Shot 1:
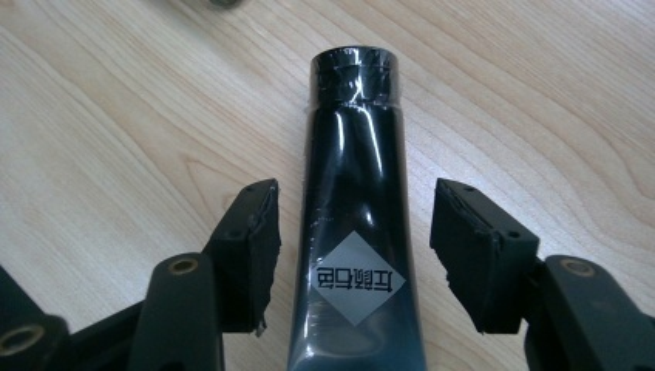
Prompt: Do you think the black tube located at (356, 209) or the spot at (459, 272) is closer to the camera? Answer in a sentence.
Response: In the comparison between the black tube located at (356, 209) and the spot at (459, 272), the closer to the camera is the spot at (459, 272).

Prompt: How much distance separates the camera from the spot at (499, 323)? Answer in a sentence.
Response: The camera sees the spot at (499, 323) at a depth of 3.0 in.

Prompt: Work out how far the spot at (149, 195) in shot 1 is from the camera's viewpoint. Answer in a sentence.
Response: The range from the camera to the spot at (149, 195) in shot 1 is 6.5 in.

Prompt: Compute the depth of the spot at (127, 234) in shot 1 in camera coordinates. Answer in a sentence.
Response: Looking through the camera, the spot at (127, 234) in shot 1 is about 6.5 in away.

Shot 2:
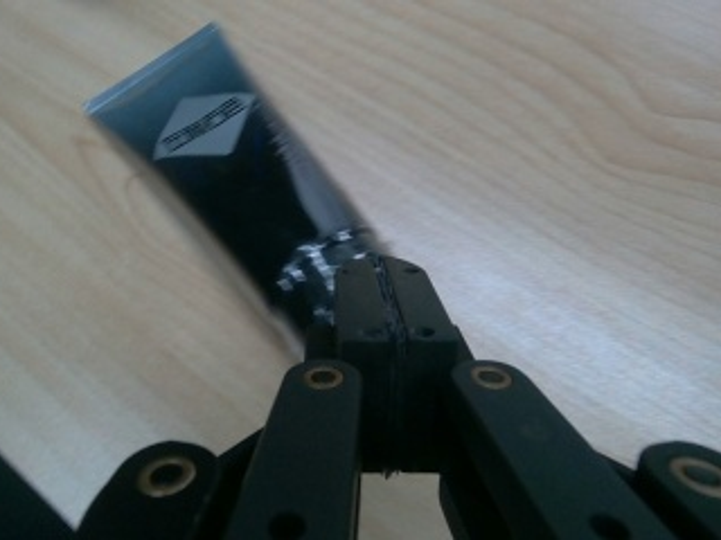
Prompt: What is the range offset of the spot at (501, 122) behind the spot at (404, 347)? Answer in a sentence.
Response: From the viewpoint, the spot at (501, 122) is farther than the spot at (404, 347) by approximately 3.8 in.

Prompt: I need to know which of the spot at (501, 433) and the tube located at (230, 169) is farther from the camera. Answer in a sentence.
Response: Between the spot at (501, 433) and the tube located at (230, 169), the more distant from the lens is the tube located at (230, 169).

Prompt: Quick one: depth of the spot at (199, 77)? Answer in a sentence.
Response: The z-distance from the camera to the spot at (199, 77) is 7.4 in.

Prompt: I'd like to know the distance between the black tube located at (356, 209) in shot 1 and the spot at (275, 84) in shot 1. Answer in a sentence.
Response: The 3D distance between the black tube located at (356, 209) in shot 1 and the spot at (275, 84) in shot 1 comes to 3.4 in.

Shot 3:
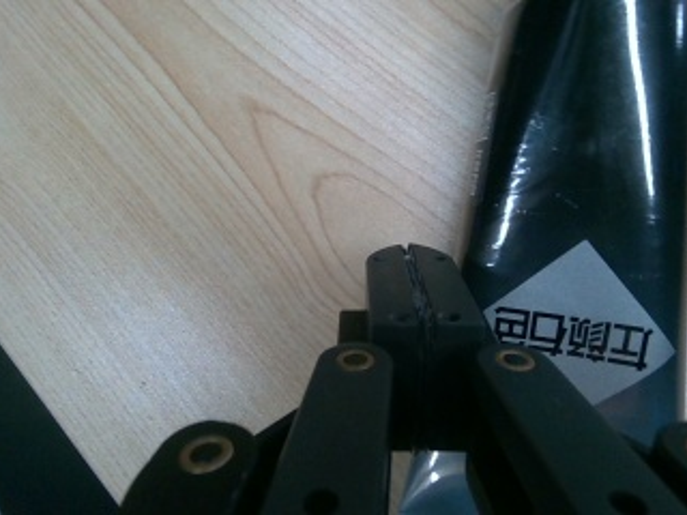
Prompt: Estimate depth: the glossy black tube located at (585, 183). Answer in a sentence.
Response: Measured from the camera, the glossy black tube located at (585, 183) is 3.0 in away.

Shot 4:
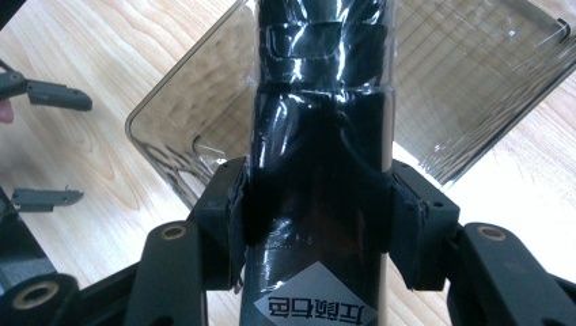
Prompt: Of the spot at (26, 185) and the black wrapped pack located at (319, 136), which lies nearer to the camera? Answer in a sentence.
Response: Looking at the spot at (26, 185) and the black wrapped pack located at (319, 136), what sits nearer the lens is the black wrapped pack located at (319, 136).

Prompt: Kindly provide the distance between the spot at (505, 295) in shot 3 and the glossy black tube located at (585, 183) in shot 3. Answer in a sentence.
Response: The estimated distance from the glossy black tube located at (585, 183) in shot 3 to the spot at (505, 295) in shot 3 is 0.9 in.

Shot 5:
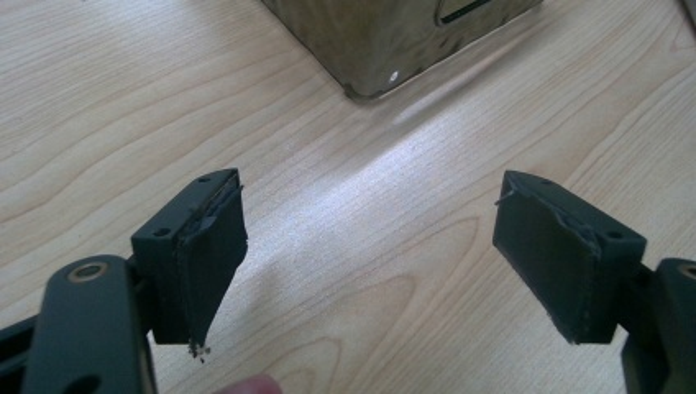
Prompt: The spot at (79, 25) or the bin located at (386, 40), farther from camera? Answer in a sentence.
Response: Of the spot at (79, 25) and the bin located at (386, 40), the more remote from the camera is the spot at (79, 25).

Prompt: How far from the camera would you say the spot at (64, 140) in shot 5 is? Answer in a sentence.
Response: The range from the camera to the spot at (64, 140) in shot 5 is 5.8 in.

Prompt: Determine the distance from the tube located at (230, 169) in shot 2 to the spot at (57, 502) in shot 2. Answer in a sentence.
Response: distance from the tube located at (230, 169) in shot 2 to the spot at (57, 502) in shot 2 is roughly 4.8 in

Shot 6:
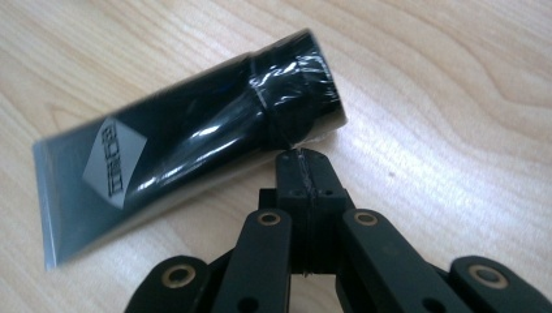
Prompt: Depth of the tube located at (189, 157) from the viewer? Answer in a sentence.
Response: The image puts the tube located at (189, 157) at a depth of 4.1 in.

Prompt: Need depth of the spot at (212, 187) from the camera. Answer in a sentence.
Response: Seen from the camera, the spot at (212, 187) lies at a depth of 5.1 in.

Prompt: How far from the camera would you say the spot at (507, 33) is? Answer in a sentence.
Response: Along the camera's viewing axis, the spot at (507, 33) is 4.8 in out.

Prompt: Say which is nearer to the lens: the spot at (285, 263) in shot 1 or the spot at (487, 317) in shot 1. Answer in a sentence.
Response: Weighing the spot at (285, 263) in shot 1 against the spot at (487, 317) in shot 1 for camera distance, the nearer is the spot at (487, 317) in shot 1.

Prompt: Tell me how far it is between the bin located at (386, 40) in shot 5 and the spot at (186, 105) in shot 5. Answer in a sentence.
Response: The bin located at (386, 40) in shot 5 and the spot at (186, 105) in shot 5 are 3.6 in apart.

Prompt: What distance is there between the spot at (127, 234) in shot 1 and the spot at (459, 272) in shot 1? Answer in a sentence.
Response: The distance of the spot at (127, 234) in shot 1 from the spot at (459, 272) in shot 1 is about 6.0 in.

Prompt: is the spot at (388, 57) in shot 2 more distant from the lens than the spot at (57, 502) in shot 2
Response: Yes.

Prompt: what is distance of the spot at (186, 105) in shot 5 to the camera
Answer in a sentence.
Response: From the look of it, the spot at (186, 105) in shot 5 is 6.3 in from the camera.

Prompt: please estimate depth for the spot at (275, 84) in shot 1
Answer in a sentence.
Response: The camera sees the spot at (275, 84) in shot 1 at a depth of 6.7 in.

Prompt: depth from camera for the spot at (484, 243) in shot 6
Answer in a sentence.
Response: From the look of it, the spot at (484, 243) in shot 6 is 4.4 in from the camera.

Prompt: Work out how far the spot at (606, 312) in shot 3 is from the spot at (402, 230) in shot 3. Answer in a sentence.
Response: The spot at (402, 230) in shot 3 lies at a distance from the spot at (606, 312) in shot 3 of about 2.0 in.

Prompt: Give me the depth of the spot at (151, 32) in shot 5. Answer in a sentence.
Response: The spot at (151, 32) in shot 5 appears at a camera distance of 6.9 in.

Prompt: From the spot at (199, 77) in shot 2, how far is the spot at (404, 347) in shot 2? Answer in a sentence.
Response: Going straight from the spot at (199, 77) in shot 2 to the spot at (404, 347) in shot 2 covers 6.1 in.

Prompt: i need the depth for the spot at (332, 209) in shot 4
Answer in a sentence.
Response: The distance from the camera to the spot at (332, 209) in shot 4 comes out to 3.1 in.

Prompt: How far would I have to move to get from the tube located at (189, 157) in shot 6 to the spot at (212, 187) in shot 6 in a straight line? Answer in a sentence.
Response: The vector from the tube located at (189, 157) in shot 6 to the spot at (212, 187) in shot 6 has a length of 1.1 in.

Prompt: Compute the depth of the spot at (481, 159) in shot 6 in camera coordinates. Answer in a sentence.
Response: The z-distance from the camera to the spot at (481, 159) in shot 6 is 4.5 in.

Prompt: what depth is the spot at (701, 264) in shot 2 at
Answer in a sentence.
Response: The distance from the camera to the spot at (701, 264) in shot 2 is 6.3 in.

